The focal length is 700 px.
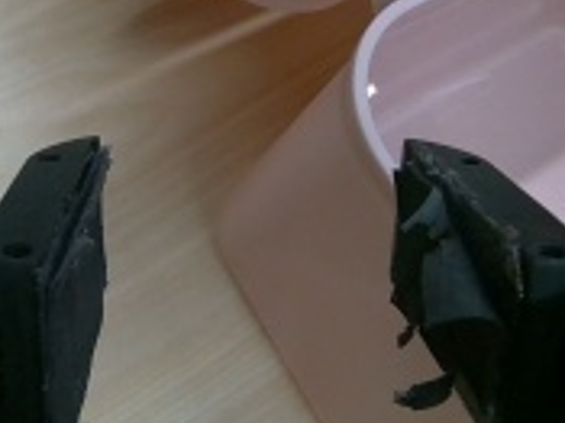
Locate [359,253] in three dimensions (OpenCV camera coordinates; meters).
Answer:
(0.017, 0.009, 0.167)

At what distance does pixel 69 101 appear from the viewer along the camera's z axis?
0.246m

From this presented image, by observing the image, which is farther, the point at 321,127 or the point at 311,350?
the point at 311,350

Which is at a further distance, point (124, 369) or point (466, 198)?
point (124, 369)

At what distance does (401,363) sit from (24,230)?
0.394ft

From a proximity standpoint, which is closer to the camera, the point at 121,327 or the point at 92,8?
the point at 121,327

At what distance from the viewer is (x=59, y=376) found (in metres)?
0.077

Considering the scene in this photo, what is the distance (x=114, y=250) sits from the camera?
239 mm

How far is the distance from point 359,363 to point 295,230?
4.1 centimetres

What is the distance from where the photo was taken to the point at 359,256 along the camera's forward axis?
0.168 meters

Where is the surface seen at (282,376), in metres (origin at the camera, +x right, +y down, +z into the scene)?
(-0.001, 0.057, 0.249)

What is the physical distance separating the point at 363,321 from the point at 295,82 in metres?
0.126

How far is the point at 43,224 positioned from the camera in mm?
78

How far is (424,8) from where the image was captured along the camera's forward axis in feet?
0.493

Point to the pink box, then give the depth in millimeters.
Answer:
(544, 98), 315 millimeters

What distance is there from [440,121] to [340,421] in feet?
0.427

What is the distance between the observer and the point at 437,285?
0.089m

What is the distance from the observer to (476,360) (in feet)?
0.281
